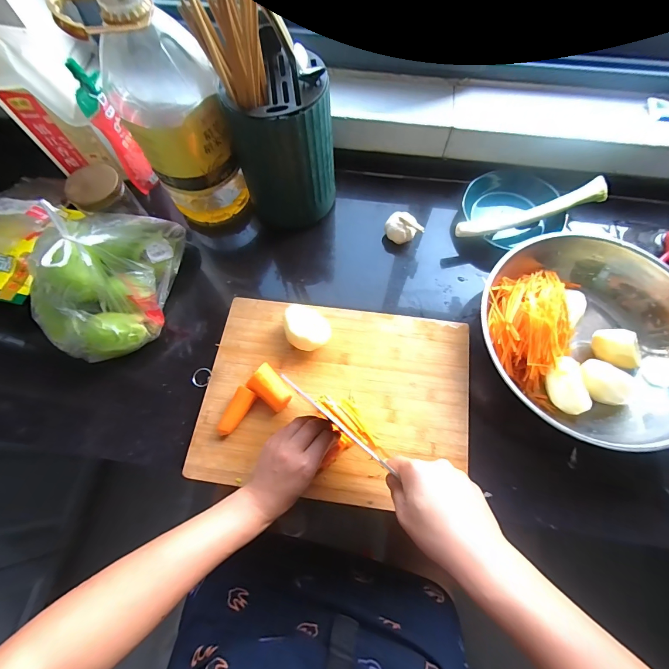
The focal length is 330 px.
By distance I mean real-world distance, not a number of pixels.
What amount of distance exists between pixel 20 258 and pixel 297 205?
0.432 m

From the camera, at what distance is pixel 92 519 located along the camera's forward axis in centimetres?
100.2

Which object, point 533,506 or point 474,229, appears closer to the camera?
point 533,506

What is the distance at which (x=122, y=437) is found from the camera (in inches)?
19.61

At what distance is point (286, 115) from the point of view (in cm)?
42.7

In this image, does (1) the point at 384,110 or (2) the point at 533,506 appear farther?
(1) the point at 384,110

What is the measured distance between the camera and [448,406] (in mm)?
469

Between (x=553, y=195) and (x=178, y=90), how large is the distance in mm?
604

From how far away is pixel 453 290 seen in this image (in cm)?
56.0

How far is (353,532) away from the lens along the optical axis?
3.245ft

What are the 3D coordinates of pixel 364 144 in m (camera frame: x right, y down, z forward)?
(0.056, -0.354, 0.622)

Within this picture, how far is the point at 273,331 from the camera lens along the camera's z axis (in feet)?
1.680

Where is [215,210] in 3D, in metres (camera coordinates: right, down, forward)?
(-0.219, -0.229, 0.614)

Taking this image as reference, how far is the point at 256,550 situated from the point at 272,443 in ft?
0.731

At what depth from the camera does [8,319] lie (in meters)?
0.555

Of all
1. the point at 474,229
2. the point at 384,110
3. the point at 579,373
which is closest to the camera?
the point at 579,373

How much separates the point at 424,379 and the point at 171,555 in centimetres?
36.2

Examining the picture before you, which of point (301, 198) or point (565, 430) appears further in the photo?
point (301, 198)

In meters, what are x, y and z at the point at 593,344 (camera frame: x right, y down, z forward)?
(0.388, 0.015, 0.500)

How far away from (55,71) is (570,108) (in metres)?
0.865

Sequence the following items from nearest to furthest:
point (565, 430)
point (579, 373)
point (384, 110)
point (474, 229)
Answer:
point (565, 430)
point (579, 373)
point (474, 229)
point (384, 110)

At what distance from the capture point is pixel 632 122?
56.4 cm

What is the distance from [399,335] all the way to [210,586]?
44.6 cm
